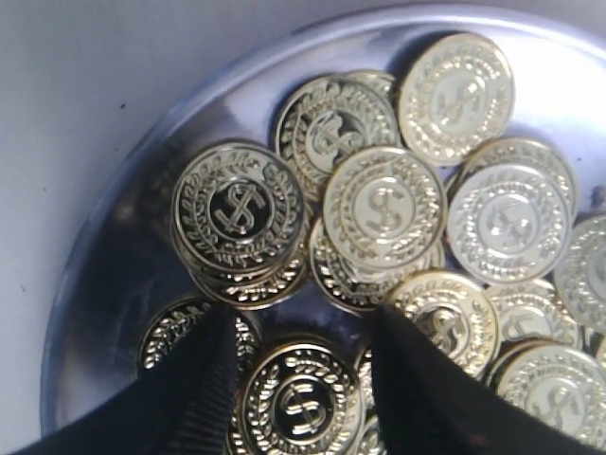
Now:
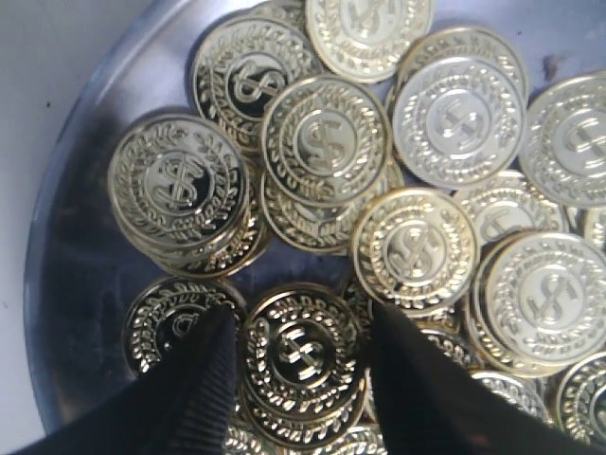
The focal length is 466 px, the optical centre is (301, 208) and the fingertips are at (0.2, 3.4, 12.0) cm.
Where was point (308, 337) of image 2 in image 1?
[314, 395]
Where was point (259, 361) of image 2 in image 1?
[261, 402]
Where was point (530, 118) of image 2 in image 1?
[572, 238]
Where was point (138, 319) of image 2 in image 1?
[159, 330]
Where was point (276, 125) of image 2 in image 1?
[344, 180]
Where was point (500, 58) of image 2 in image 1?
[559, 177]
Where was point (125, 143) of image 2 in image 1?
[201, 159]
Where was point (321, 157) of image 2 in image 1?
[377, 222]
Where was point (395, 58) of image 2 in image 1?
[465, 150]
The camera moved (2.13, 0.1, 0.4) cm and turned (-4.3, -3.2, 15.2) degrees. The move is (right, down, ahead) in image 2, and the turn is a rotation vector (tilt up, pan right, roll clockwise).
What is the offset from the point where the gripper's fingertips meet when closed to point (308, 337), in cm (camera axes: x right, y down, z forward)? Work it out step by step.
Same point in image 1: (314, 395)
Lens distortion: small
With the camera's turn undone = (314, 395) rotated by (4.3, 3.2, -15.2) degrees = (382, 344)
Shift in x = 382 - 308 = 74 px
Pixels from centre = 382 - 301 = 81 px
Depth = (focal length × move right - pixels from centre × move ahead) / shift = (466 × 2.13 - 81 × 0.4) / 74 = (992.58 - 32.4) / 74 = 960.18 / 74 = 13.0 cm
Right of the camera = (x - centre x) × depth / focal length = (308 - 301) × 13.0 / 466 = 0.2 cm
Down from the camera = (y - centre y) × depth / focal length = (337 - 208) × 13.0 / 466 = 3.6 cm
Offset = (right, down, depth) - fingertips = (0.2, 3.6, 13.0) - (0.2, 3.4, 12.0) = (0.0, 0.2, 1.0) cm
Between the fingers? maybe
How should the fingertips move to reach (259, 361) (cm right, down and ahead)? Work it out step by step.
Same point in image 1: (261, 402)
Lens distortion: small
With the camera's turn undone = (261, 402) rotated by (4.3, 3.2, -15.2) degrees = (334, 363)
Shift in x = 334 - 259 = 75 px
Pixels from centre = 334 - 301 = 33 px
Depth = (focal length × move right - pixels from centre × move ahead) / shift = (466 × 2.13 - 33 × 0.4) / 75 = (992.58 - 13.2) / 75 = 979.38 / 75 = 13.1 cm
Right of the camera = (x - centre x) × depth / focal length = (259 - 301) × 13.1 / 466 = -1.2 cm
Down from the camera = (y - centre y) × depth / focal length = (361 - 208) × 13.1 / 466 = 4.3 cm
Offset = (right, down, depth) - fingertips = (-1.2, 4.3, 13.1) - (0.2, 3.4, 12.0) = (-1.4, 0.9, 1.1) cm
Between the fingers? maybe
